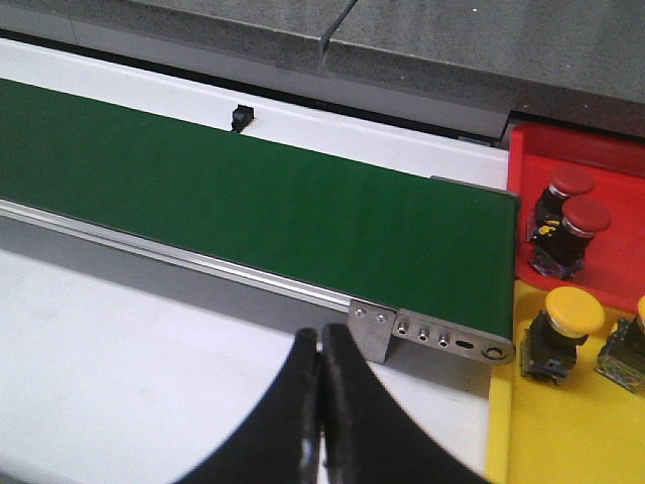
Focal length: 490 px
**Question:** What's the z-distance of the spot at (414, 199) from the camera? I need it in centimetres. Return JSON.
**Answer:** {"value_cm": 42.0}

**Question:** The spot at (229, 19) is less than 120 cm from camera, true? Return JSON.
**Answer:** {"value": true}

**Question:** The spot at (71, 88) is it farther from camera than the spot at (547, 275)? Return JSON.
**Answer:** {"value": true}

**Question:** For the spot at (97, 298) and the spot at (480, 309), which is farther from the camera? Return JSON.
**Answer:** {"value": "spot at (97, 298)"}

**Question:** Camera distance of the spot at (616, 373)? I need it in centimetres. Return JSON.
**Answer:** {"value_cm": 37.6}

**Question:** Please compute the straight-line distance between the spot at (547, 275) and the spot at (480, 309). I need it in centimetres. Return JSON.
**Answer:** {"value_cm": 13.4}

**Question:** Tell me how far it is between the spot at (414, 199) and the spot at (97, 298). I need it in centimetres. Return JSON.
**Answer:** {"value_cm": 28.3}

